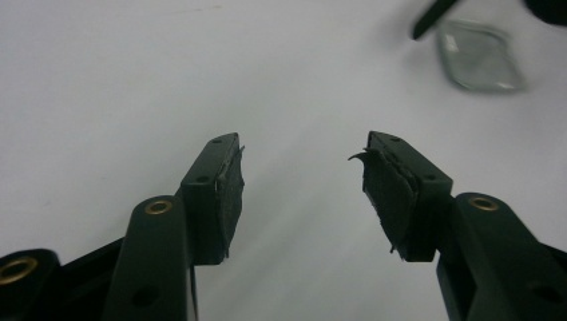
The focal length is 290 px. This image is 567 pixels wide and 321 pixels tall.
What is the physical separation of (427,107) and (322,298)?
14.7 centimetres

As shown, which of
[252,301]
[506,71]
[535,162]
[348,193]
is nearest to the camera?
[252,301]

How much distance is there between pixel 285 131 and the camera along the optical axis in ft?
0.610

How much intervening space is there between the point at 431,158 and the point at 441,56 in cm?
8.8

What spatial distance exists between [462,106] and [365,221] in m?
0.116

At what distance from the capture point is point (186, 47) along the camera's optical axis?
0.197 metres

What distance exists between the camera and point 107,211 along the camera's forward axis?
0.158 meters

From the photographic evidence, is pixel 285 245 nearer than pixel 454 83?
Yes

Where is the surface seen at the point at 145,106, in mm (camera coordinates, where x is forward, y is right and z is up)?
(181, -87, 34)

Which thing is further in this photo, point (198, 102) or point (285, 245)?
point (198, 102)

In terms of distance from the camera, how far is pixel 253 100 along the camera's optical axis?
0.190 m

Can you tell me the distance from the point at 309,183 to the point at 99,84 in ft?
0.478

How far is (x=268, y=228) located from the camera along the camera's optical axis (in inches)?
6.47

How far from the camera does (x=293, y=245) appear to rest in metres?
0.163

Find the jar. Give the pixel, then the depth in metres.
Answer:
[479, 56], 0.225 metres

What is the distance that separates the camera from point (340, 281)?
159mm

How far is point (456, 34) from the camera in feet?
0.755

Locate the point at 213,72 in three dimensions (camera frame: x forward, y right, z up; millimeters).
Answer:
(193, -47, 59)
